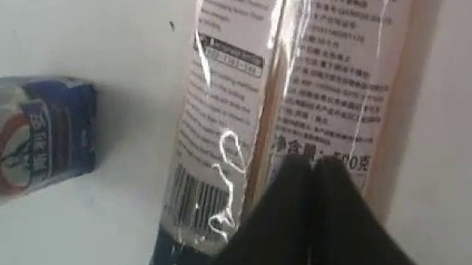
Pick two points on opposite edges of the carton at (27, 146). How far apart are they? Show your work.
Physical size ≈ 5.3 cm
Endpoints: (27, 77), (27, 193)
Apparent size = 193 - 77 = 116 px
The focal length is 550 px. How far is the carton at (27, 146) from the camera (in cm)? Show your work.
Distance from the camera = focal length · physical size / apparent size = 550 · 5.3 / 116 = 25.1 cm
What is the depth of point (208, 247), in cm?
23.5
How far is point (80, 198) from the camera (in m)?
0.292
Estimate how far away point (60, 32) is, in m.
0.287
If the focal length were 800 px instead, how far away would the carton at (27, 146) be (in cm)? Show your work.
Distance from the camera = focal length · physical size / apparent size = 800 · 5.3 / 116 = 36.6 cm
